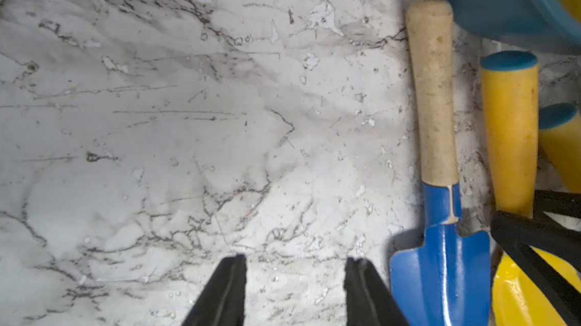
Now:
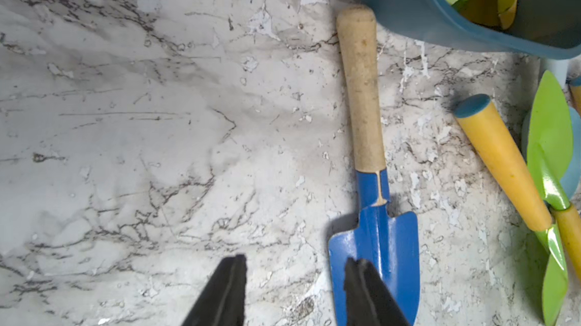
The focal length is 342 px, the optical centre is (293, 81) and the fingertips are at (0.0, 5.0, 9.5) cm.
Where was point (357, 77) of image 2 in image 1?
[429, 79]
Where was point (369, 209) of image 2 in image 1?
[438, 226]
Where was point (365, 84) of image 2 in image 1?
[439, 87]
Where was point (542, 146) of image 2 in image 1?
out of view
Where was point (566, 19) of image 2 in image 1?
out of view
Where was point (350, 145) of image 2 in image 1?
[416, 154]
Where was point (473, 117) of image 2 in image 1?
[557, 129]
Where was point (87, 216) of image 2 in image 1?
[140, 220]
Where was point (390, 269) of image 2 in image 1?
[457, 293]
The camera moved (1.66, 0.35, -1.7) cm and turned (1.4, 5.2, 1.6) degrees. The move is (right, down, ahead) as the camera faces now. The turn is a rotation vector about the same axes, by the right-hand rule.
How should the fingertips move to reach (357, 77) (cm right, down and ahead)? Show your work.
Match in image 1: (429, 79)
Lens distortion: small
With the camera's turn undone = (429, 79) rotated by (-1.4, -5.2, -1.6) degrees = (394, 84)
Disparity in x = 394 - 357 = 37 px
Pixels from centre = 394 - 293 = 101 px
Depth = (focal length * move right - pixels from centre * move ahead) / disparity = (342 * 1.66 - 101 * (-1.7)) / 37 = (567.72 - (-171.7)) / 37 = 739.42 / 37 = 20.0 cm
Right of the camera = (x - centre x) * depth / focal length = (357 - 293) * 20.0 / 342 = 3.7 cm
Down from the camera = (y - centre y) * depth / focal length = (77 - 81) * 20.0 / 342 = -0.2 cm
From the fingertips = (right, down, depth) - fingertips = (3.7, -0.2, 20.0) - (0.0, 5.0, 9.5) = (3.7, -5.2, 10.5) cm
Is that point where the fingertips would close? no
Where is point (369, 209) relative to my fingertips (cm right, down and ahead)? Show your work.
Match in image 1: (438, 226)
Lens distortion: small
With the camera's turn undone = (438, 226) rotated by (-1.4, -5.2, -1.6) degrees = (408, 227)
Disparity in x = 408 - 369 = 39 px
Pixels from centre = 408 - 293 = 115 px
Depth = (focal length * move right - pixels from centre * move ahead) / disparity = (342 * 1.66 - 115 * (-1.7)) / 39 = (567.72 - (-195.5)) / 39 = 763.22 / 39 = 19.6 cm
Right of the camera ~ 4.4 cm
Down from the camera ~ 6.9 cm
From the fingertips = (right, down, depth) - fingertips = (4.4, 6.9, 19.6) - (0.0, 5.0, 9.5) = (4.4, 1.9, 10.1) cm
Is that point where the fingertips would close? no
